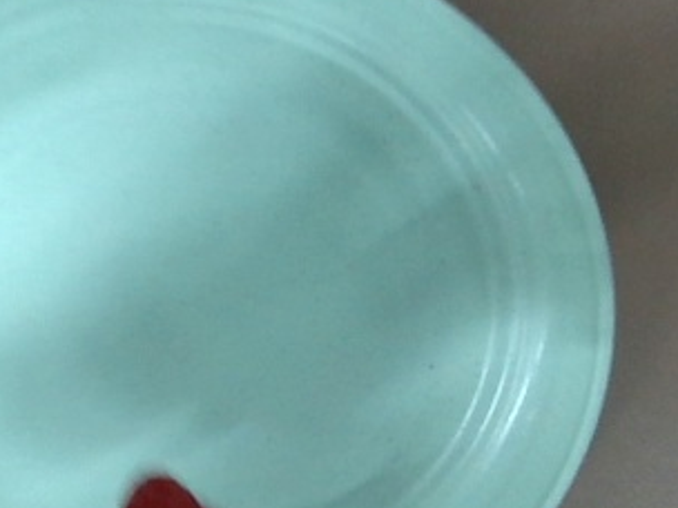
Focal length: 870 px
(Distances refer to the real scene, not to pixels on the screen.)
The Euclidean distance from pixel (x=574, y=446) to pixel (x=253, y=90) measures 11.1 centimetres.
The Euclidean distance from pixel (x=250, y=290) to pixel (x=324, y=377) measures 3.0 centimetres.
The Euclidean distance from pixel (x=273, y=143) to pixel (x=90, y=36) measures 4.6 centimetres.
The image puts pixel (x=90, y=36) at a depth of 17.6 centimetres.
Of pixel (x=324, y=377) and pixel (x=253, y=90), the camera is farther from pixel (x=324, y=377).
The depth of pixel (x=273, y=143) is 19.3 centimetres.
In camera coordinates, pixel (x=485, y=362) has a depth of 21.6 centimetres.
